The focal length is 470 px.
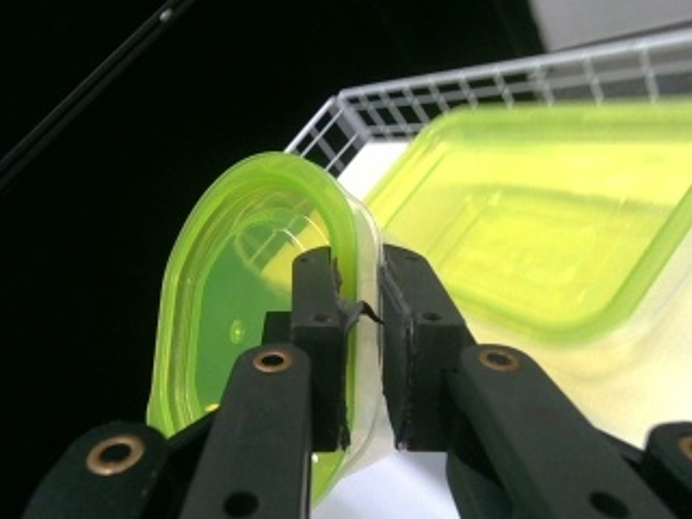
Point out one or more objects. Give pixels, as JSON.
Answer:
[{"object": "green container", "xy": [561, 217]}]

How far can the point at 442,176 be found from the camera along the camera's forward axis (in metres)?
0.253

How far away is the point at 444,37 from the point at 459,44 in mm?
46

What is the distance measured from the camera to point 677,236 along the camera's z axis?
0.147m

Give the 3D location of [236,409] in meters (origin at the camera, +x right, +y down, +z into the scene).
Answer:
(-0.015, 0.021, 0.063)

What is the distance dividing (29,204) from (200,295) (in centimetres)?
98.0

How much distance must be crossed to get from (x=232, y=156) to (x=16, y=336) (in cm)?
65.2

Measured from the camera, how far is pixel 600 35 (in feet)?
5.369

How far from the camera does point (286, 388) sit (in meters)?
0.068

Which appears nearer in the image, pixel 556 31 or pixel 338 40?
pixel 338 40

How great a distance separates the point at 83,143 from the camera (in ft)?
3.244

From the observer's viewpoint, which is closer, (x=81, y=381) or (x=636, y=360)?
(x=636, y=360)

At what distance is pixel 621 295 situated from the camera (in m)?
0.144

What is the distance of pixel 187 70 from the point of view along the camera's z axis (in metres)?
1.068

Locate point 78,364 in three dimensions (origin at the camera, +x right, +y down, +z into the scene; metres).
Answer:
(-0.648, 0.255, 1.095)

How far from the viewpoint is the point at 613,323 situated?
0.140m

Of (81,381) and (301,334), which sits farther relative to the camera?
(81,381)

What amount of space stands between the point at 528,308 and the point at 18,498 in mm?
1384
